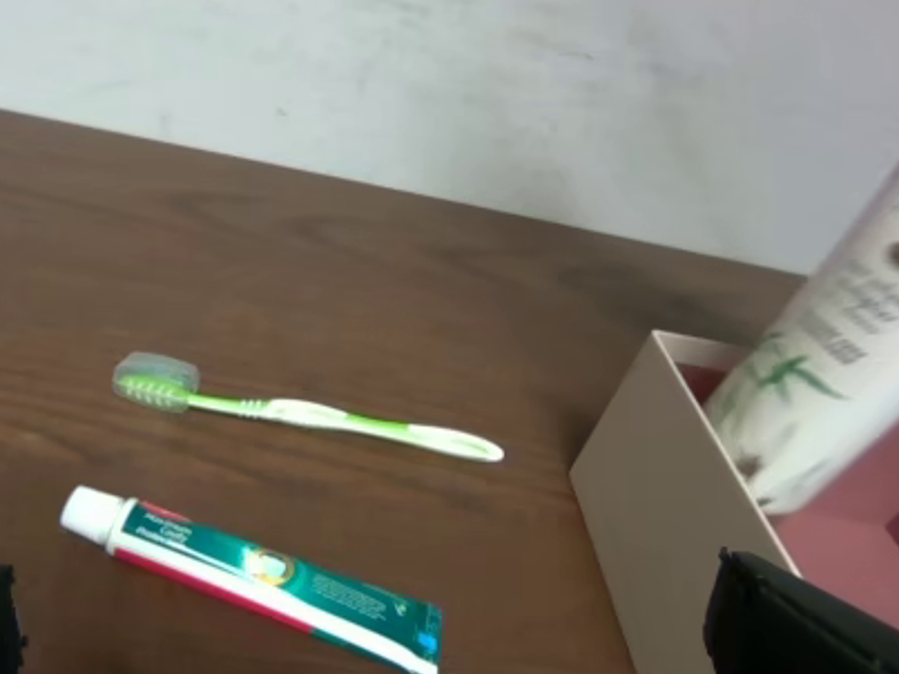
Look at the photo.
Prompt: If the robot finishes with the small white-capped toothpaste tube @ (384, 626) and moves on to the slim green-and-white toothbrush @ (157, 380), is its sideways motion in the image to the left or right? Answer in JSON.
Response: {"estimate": "left"}

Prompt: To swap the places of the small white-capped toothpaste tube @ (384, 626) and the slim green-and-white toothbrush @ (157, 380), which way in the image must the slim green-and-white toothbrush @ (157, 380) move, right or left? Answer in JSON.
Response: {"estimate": "right"}

